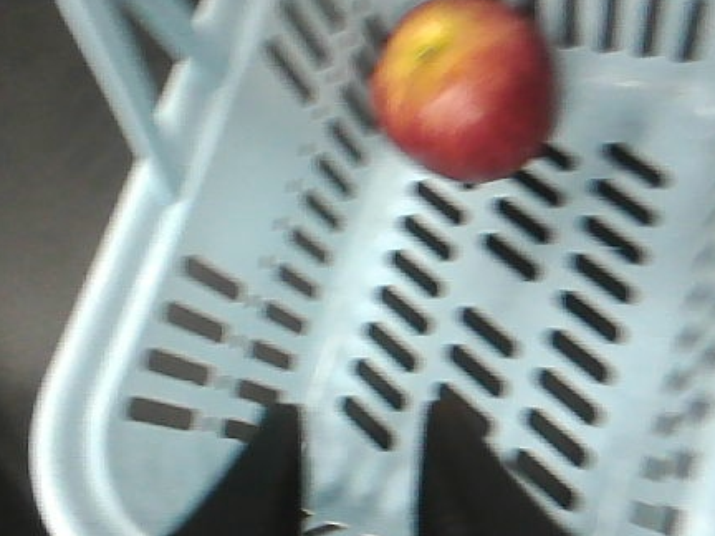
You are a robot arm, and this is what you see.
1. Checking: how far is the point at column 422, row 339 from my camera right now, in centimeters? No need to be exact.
Depth: 36 centimeters.
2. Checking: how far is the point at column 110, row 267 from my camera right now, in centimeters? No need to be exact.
Depth: 25 centimeters.
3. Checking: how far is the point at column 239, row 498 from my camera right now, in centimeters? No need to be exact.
Depth: 9 centimeters.
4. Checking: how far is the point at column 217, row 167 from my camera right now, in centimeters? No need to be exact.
Depth: 27 centimeters.
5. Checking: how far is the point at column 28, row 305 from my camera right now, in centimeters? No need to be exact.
Depth: 45 centimeters.
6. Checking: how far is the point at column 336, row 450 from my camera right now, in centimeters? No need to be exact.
Depth: 36 centimeters.
